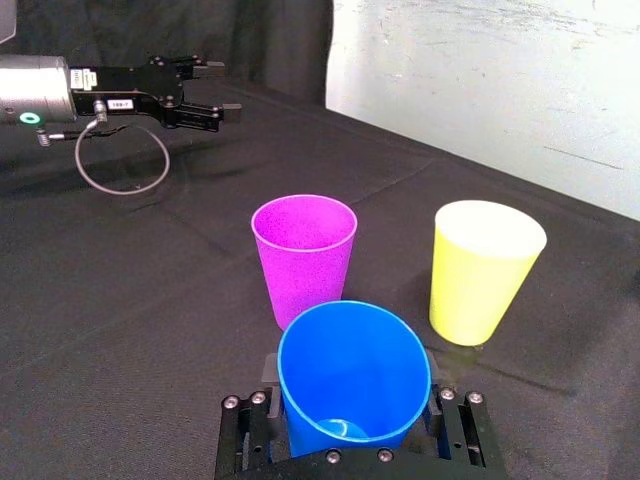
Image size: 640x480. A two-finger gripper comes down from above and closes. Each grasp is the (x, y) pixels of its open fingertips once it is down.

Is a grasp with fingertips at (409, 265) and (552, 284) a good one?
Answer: Yes

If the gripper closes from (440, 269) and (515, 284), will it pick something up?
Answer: No

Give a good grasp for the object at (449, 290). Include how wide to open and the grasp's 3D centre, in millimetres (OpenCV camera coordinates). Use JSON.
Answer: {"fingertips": [[412, 244], [549, 284]], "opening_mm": 85, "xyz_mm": [97, 11, 249]}

